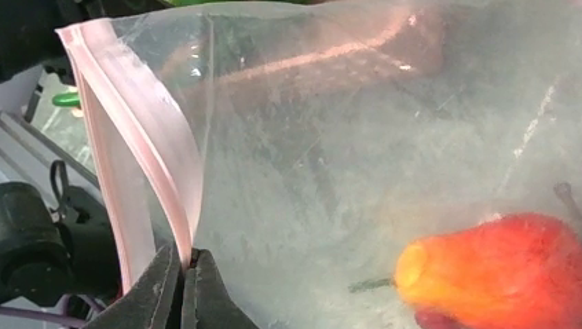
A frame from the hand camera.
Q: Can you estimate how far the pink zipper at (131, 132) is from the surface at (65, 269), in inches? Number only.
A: 13.7
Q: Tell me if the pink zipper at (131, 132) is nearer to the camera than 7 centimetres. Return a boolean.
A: false
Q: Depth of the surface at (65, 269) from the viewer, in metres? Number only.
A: 0.441
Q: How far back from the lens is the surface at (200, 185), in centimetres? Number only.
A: 13.4
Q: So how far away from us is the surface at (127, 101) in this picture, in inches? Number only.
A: 5.5
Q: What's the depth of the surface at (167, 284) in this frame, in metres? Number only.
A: 0.110
